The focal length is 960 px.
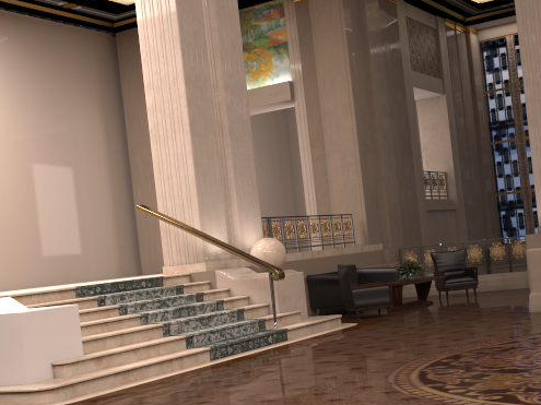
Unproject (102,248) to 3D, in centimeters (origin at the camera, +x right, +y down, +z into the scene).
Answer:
(-359, 98, 2034)

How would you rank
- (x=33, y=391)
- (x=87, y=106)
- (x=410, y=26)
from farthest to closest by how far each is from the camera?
(x=410, y=26) > (x=87, y=106) > (x=33, y=391)

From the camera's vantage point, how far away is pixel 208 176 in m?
13.8

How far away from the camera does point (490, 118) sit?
2555 centimetres

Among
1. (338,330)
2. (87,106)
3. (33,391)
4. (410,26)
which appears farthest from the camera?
(410,26)

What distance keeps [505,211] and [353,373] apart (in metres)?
18.0

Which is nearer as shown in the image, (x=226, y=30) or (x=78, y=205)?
(x=226, y=30)

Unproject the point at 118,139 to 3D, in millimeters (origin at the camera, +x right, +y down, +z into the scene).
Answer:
(-3370, -1399, 21331)

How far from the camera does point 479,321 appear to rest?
11898 millimetres

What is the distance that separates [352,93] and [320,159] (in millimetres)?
1725

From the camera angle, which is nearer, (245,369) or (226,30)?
(245,369)

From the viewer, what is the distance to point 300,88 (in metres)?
20.0

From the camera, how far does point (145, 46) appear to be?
45.7 feet

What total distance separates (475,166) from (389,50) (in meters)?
5.55

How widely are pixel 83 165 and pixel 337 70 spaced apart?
5656 mm

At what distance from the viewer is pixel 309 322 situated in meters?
12.7

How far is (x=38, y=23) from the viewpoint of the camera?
769 inches

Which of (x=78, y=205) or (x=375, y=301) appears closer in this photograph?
(x=375, y=301)

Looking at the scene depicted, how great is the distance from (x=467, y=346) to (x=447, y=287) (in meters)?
7.54

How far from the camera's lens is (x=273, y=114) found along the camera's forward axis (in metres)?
27.8

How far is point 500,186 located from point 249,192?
12345 mm

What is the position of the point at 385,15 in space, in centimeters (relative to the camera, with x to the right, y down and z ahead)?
(237, -386, 2047)

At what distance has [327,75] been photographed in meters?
18.9
